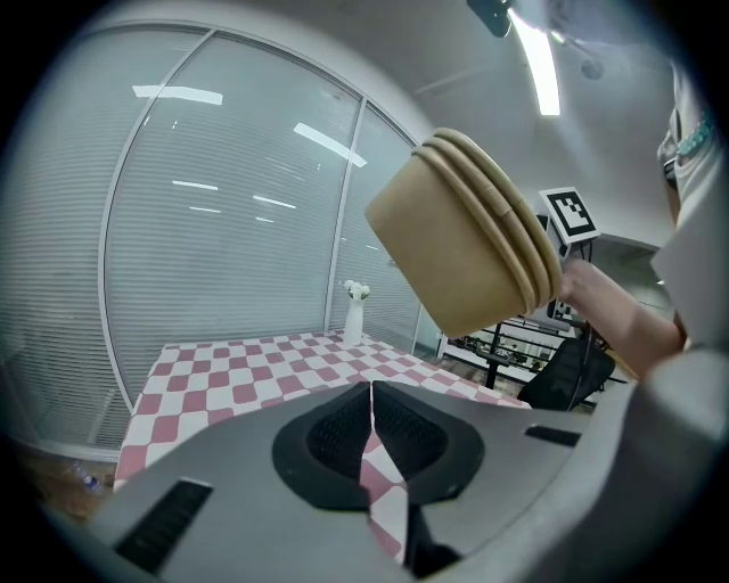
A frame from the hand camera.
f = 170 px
What's the depth of point 336,261 in this frame? -> 97.2cm
How far is point 451,352 from where the picture was taken? -> 253.6cm
So how far away from us is point 303,142 in this picture? -> 68.6cm
If you stretched a string from point 388,331 straight to point 301,345, how long would it be? -> 86.6cm
Does the camera see point 301,345 from a shorter distance than point 370,441? Answer yes or no. -> no
Estimate the distance from the camera to point 394,315. -> 144.6cm
Quick check: how far is point 336,261 from point 394,315? -> 73.6cm
What distance separates point 388,331 from the camera? -> 144.0cm
